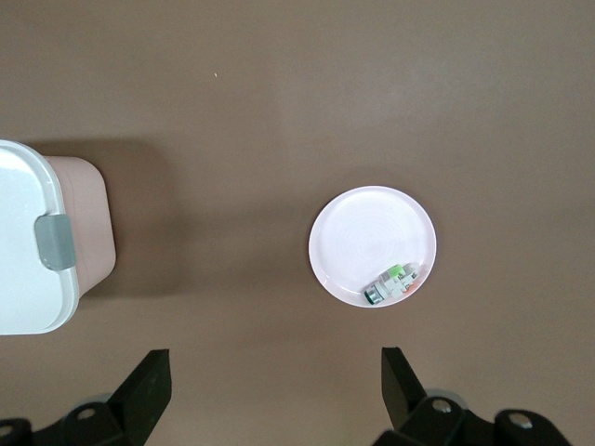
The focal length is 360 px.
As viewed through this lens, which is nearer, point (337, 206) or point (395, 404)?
point (395, 404)

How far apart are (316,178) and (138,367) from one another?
42.5cm

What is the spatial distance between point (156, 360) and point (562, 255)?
1.924 feet

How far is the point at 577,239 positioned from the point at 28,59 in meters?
0.850

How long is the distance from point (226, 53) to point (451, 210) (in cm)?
39.4

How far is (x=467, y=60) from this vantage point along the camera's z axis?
481 millimetres

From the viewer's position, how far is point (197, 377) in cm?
61.7

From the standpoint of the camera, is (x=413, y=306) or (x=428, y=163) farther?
(x=413, y=306)

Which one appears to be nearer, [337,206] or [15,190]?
[15,190]

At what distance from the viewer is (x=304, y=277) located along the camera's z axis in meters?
0.564

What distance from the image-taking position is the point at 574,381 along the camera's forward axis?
0.561 m

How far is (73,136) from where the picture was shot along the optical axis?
548 mm

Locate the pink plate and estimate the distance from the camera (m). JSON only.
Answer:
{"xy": [373, 238], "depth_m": 0.540}

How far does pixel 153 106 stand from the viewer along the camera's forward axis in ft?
1.736

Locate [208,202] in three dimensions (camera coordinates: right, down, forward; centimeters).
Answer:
(-13.9, -3.4, 55.3)

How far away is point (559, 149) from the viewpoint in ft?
1.622

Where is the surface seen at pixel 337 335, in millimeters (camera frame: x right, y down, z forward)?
(62, 180, 579)

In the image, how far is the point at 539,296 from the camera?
1.767ft
